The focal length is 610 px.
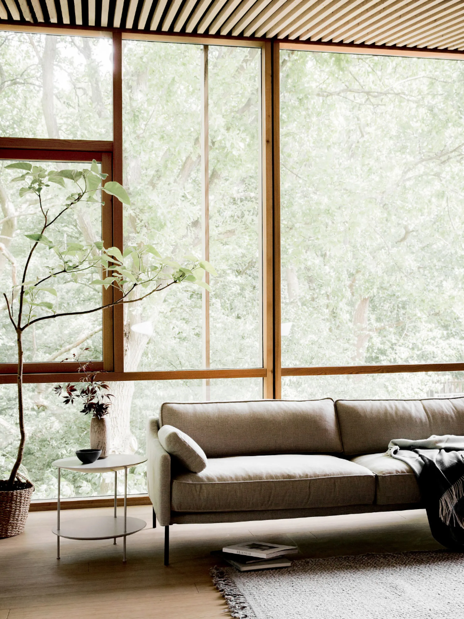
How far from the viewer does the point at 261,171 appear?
4340mm

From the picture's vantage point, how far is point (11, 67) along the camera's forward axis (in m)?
3.94

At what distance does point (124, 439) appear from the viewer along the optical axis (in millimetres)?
4078

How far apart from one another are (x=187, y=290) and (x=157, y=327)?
333 millimetres

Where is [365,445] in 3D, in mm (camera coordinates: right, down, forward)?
(803, 821, 3676)

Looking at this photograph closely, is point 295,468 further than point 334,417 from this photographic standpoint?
No

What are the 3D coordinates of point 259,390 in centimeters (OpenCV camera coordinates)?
(19, 57, 432)

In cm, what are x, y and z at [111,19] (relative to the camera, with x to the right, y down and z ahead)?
(-79, -190, 401)

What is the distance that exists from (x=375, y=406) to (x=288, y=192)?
163 cm

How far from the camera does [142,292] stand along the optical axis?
165 inches

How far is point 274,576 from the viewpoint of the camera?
2.83m

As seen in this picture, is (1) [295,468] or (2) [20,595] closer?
(2) [20,595]

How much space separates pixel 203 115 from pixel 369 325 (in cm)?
192

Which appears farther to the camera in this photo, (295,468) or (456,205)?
(456,205)

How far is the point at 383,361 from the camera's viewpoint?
4.50 m

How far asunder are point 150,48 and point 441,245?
253 centimetres

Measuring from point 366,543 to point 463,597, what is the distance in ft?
2.43

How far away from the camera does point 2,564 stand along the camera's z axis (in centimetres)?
304

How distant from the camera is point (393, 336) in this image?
4516 millimetres

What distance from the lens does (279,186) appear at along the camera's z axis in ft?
14.1

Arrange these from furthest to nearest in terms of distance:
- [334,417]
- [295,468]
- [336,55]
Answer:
1. [336,55]
2. [334,417]
3. [295,468]

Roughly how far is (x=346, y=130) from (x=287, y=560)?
2957 mm

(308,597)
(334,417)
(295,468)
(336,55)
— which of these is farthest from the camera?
(336,55)
